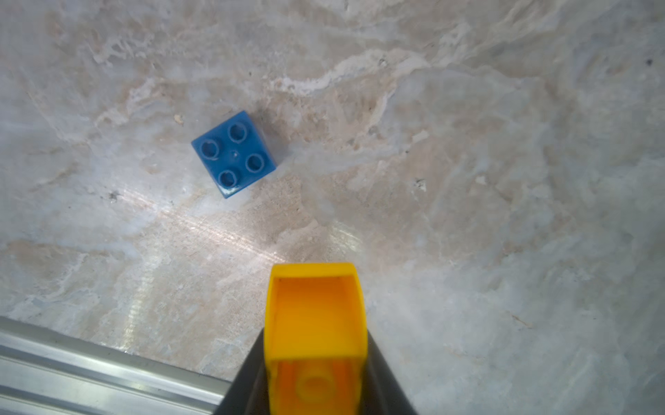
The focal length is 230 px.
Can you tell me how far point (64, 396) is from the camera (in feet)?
0.544

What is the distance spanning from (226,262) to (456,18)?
0.198m

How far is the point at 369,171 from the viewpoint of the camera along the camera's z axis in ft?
0.493

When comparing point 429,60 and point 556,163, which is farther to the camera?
point 556,163

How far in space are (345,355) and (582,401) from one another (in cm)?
31.2

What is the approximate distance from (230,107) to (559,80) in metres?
0.208

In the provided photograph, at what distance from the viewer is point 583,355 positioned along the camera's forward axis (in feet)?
0.676

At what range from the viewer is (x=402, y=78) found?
14.0 centimetres

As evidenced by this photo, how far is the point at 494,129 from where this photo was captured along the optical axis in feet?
0.500

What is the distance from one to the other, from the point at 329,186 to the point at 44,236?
174 millimetres

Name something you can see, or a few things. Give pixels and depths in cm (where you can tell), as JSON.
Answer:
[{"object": "aluminium rail", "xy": [89, 367], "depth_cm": 16.1}, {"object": "loose blue lego", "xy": [234, 154], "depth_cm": 12.0}, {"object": "yellow lego", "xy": [313, 305]}]

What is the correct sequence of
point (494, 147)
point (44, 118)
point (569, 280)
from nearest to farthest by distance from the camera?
point (44, 118)
point (494, 147)
point (569, 280)

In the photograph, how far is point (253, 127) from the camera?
0.389 ft

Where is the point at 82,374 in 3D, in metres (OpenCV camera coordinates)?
(-0.163, 0.110, 0.163)

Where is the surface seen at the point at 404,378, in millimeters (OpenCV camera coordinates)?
(74, 132, 192)

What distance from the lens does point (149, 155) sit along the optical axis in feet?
0.444

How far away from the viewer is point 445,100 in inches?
5.71

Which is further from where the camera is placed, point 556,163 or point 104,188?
point 556,163
